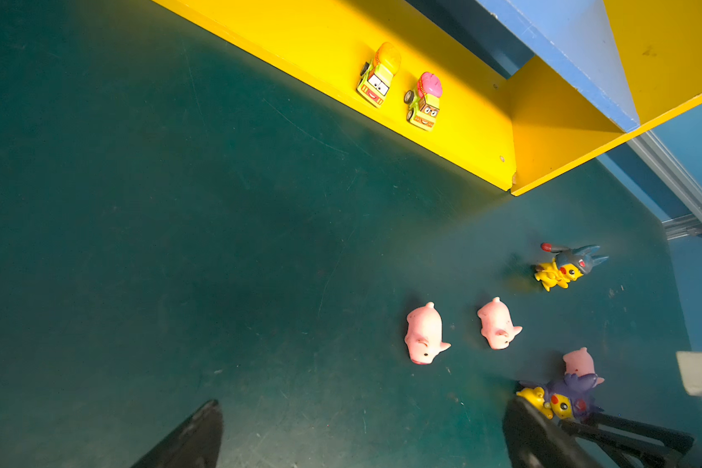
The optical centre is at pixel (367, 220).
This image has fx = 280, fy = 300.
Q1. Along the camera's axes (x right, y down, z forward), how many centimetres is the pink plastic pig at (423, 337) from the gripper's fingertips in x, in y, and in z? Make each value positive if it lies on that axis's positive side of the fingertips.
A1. 5.0, 2.2, 14.1

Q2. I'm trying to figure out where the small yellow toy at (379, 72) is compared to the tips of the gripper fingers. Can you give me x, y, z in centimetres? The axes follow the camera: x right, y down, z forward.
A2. 1.4, -20.4, 17.2

